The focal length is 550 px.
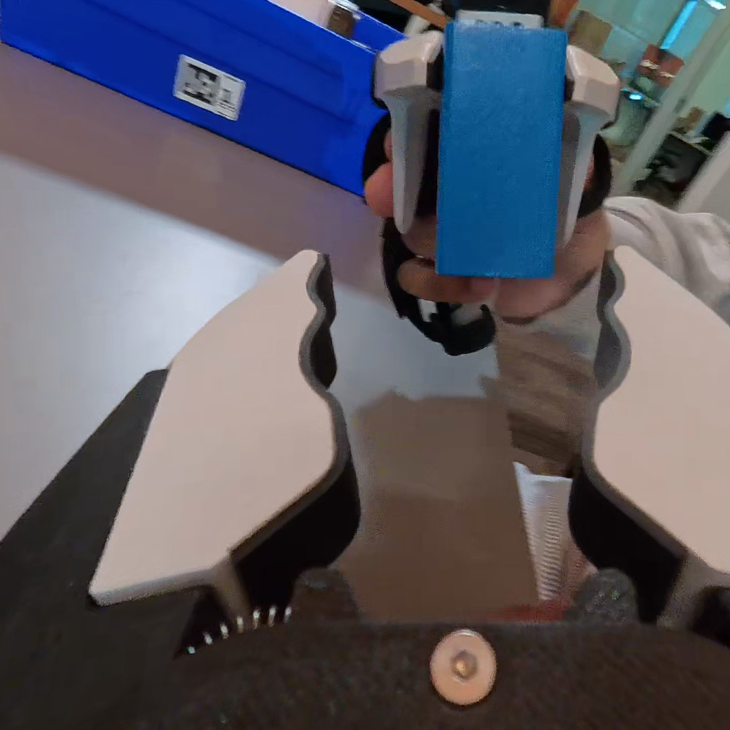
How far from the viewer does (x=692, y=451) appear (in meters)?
0.070

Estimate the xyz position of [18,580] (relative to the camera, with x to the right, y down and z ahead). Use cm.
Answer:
(-3.6, 2.2, 7.4)

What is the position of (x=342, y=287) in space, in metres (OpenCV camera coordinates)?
(-0.009, -0.048, 0.317)

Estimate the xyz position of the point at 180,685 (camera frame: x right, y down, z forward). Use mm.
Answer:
(-15, 27, 58)

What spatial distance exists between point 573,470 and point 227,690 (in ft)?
0.919

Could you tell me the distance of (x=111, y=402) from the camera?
20.9 cm

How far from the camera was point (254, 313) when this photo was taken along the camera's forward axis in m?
0.108

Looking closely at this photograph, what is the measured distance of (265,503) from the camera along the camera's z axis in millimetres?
75

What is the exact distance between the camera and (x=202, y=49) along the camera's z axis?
36.9cm

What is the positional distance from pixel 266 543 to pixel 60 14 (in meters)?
0.429

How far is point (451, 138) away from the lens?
12.3cm

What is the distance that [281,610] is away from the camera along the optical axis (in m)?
0.078

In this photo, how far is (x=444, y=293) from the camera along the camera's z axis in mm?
237

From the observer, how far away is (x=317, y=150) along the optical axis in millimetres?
405
